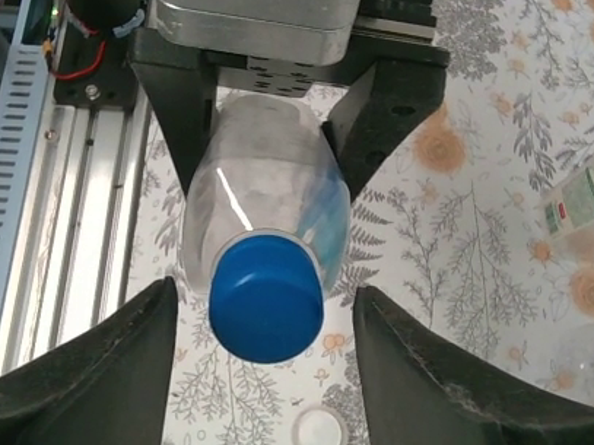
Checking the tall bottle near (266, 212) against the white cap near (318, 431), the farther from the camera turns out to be the white cap.
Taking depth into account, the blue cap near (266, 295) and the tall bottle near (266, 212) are 0.037 m apart.
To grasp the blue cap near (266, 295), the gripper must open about 0.029 m.
